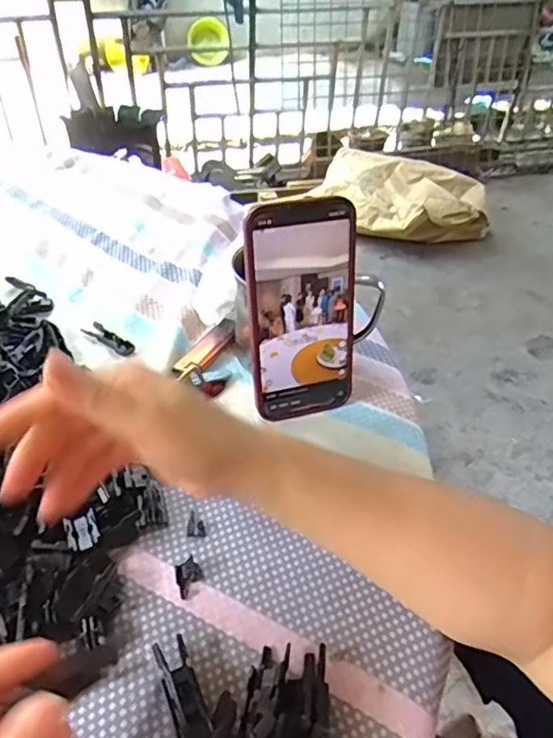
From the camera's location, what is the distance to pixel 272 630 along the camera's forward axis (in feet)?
1.050

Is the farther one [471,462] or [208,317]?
[471,462]

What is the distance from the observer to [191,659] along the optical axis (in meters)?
0.307

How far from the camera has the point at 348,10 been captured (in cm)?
247.3

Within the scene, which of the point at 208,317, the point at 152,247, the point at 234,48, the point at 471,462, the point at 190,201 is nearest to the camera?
the point at 208,317

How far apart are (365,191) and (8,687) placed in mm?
2304

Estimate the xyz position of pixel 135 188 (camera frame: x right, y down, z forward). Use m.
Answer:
(-0.183, -0.234, 0.757)

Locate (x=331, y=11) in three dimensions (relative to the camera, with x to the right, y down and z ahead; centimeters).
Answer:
(23.5, -151.5, 247.2)

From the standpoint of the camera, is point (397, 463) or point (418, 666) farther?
point (397, 463)

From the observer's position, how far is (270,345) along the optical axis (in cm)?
41.3

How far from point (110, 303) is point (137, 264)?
0.261 feet

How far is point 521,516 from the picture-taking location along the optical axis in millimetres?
328

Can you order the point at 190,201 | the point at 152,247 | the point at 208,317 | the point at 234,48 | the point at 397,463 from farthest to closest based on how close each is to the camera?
the point at 234,48
the point at 190,201
the point at 152,247
the point at 208,317
the point at 397,463

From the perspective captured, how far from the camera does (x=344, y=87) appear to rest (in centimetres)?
267.4

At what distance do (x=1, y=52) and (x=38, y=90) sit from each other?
7.78 inches

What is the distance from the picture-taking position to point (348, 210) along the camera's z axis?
0.385m

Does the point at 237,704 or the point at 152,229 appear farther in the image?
the point at 152,229

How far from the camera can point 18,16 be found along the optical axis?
2246mm

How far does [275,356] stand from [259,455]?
139mm

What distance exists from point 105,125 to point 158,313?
207.6cm

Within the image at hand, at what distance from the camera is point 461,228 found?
223.5 centimetres

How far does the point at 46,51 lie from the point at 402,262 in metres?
1.611

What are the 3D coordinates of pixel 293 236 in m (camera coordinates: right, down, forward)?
(0.011, -0.087, 0.382)
